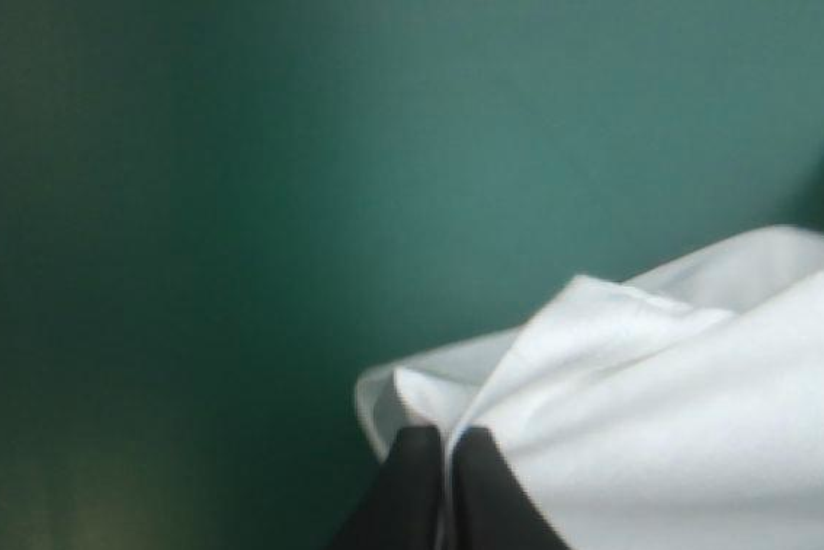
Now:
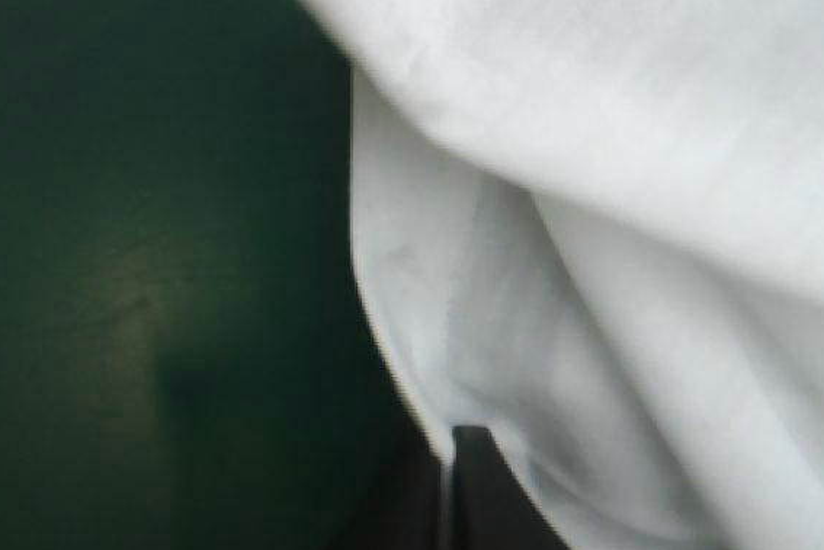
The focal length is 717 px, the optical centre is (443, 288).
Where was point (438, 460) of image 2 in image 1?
on the gripper
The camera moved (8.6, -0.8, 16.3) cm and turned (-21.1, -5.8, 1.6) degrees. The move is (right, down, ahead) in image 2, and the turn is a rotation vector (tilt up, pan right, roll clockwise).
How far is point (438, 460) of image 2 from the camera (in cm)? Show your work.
Same point in image 1: it moves with the camera, so can't triangulate
Estimated depth ≈ 10.3 cm
